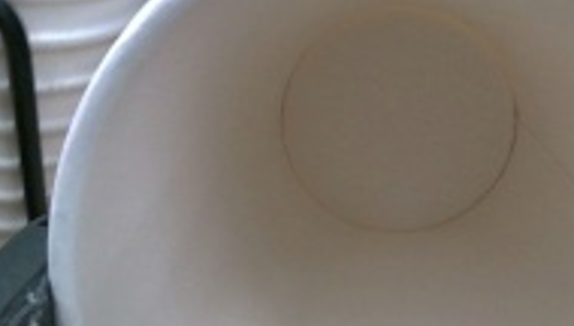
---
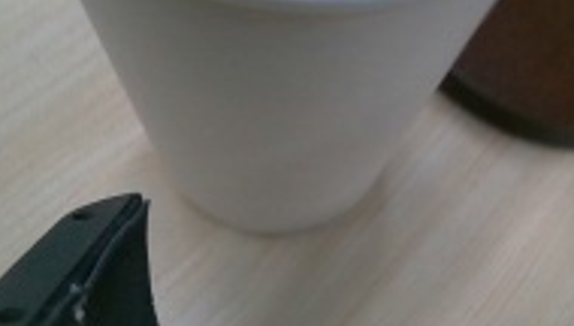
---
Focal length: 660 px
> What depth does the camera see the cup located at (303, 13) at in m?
0.077
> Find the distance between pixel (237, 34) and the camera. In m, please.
0.084
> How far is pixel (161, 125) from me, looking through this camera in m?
0.130
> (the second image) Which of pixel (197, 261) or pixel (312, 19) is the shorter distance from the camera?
pixel (312, 19)
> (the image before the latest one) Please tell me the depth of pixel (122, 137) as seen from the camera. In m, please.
0.075
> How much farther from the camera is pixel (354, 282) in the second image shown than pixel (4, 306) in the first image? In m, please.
0.100
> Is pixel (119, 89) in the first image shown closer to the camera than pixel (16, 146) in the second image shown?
Yes
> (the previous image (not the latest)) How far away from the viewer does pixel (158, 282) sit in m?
0.092
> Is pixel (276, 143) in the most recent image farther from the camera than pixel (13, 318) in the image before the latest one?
Yes
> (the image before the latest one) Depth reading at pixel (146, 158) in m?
0.084
